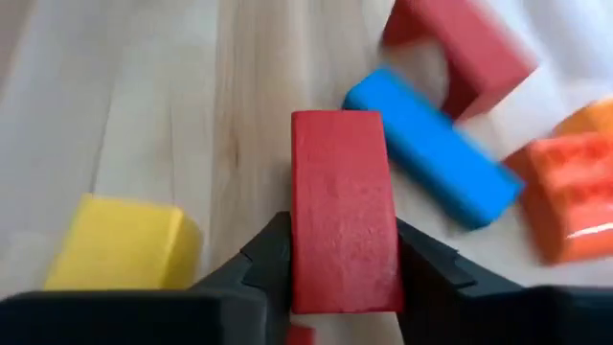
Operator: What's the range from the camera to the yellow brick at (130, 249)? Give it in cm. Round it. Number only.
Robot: 8
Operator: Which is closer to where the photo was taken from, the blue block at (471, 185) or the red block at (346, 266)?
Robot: red block
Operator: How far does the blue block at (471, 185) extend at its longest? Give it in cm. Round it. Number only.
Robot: 7
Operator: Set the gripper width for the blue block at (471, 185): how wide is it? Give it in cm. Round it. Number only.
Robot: 3
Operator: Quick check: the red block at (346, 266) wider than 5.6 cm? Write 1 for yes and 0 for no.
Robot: 0
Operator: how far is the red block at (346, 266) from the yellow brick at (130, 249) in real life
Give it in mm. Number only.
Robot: 58
